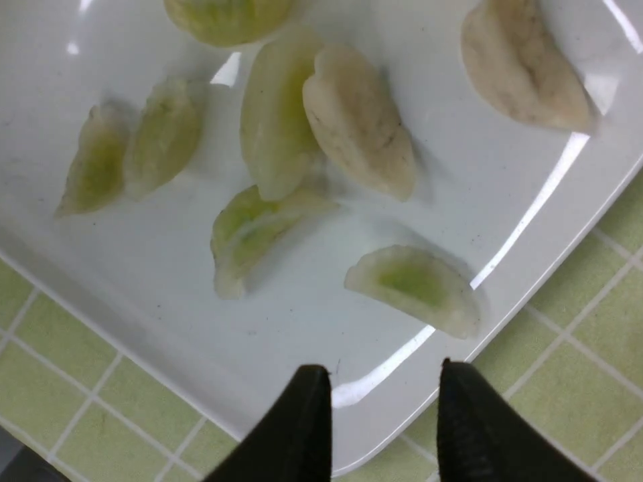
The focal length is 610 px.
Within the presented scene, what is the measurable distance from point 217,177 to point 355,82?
0.236 feet

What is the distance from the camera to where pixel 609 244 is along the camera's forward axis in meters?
0.230

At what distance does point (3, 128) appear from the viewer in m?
0.266

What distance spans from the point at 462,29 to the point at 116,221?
16.0 centimetres

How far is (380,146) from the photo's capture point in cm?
22.2

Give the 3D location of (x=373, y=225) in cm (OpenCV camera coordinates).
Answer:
(2.1, -0.6, 24.2)

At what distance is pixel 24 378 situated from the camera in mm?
297

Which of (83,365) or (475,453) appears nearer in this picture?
(475,453)

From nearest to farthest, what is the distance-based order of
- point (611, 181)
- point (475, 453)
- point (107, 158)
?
point (475, 453) → point (611, 181) → point (107, 158)

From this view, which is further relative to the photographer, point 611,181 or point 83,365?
point 83,365

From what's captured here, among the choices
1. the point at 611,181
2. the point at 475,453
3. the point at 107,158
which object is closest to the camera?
the point at 475,453

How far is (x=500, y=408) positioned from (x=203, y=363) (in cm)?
19.4

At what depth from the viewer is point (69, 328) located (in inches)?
11.31

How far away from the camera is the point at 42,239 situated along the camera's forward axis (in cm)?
27.0

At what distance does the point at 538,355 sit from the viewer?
24.3 centimetres

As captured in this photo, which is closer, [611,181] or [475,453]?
[475,453]

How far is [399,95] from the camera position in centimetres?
23.1

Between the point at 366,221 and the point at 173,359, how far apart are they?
4.08 inches

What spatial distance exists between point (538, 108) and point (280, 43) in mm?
94

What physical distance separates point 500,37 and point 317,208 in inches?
3.55

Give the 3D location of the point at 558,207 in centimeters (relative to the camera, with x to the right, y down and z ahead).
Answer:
(8.8, -1.2, 22.1)

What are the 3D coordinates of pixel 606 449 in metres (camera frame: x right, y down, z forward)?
(0.118, 0.087, 0.245)

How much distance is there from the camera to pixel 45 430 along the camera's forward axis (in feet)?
0.983
